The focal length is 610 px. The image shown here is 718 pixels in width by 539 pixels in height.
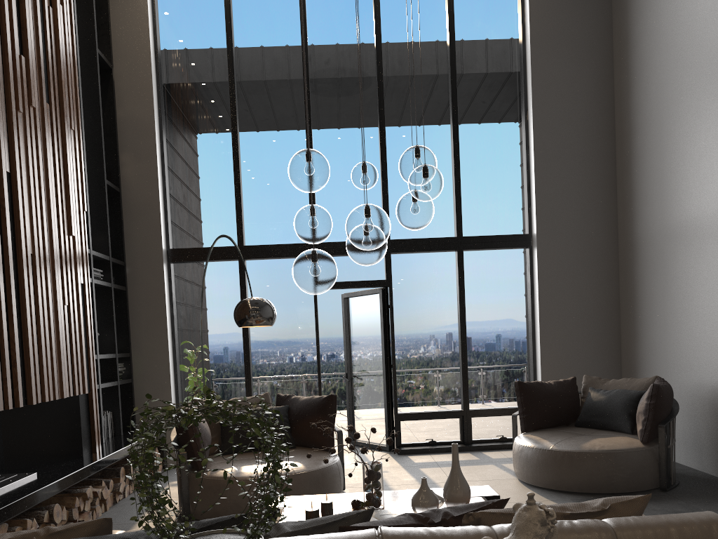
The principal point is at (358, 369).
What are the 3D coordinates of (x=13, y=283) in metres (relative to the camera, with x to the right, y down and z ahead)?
(-2.34, -0.58, 4.17)

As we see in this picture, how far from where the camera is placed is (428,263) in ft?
24.0

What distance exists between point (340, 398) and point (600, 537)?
10.4 metres

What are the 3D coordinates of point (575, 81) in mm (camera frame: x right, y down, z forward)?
(2474, -3297, 7020)

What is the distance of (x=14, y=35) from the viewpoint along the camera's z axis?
14.3ft

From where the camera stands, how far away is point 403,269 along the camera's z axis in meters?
7.32

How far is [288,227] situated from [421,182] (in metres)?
4.33

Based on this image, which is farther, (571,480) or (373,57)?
(373,57)

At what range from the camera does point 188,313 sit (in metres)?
7.27

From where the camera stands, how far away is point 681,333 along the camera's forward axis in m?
5.91

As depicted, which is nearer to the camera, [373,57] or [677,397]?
[677,397]

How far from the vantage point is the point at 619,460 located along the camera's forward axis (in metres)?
4.95

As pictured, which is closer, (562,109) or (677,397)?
(677,397)

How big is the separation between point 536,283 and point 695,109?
234 cm

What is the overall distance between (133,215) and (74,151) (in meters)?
1.60

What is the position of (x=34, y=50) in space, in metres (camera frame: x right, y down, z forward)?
(-2.47, -2.43, 4.68)

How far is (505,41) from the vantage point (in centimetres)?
724

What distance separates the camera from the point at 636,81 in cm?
653

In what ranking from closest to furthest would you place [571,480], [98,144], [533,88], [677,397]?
[571,480] < [677,397] < [98,144] < [533,88]

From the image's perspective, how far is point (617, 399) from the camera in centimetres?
562

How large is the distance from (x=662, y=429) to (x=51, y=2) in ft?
20.0

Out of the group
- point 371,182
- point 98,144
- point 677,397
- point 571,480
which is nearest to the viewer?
point 371,182

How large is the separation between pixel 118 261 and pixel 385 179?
10.4 feet
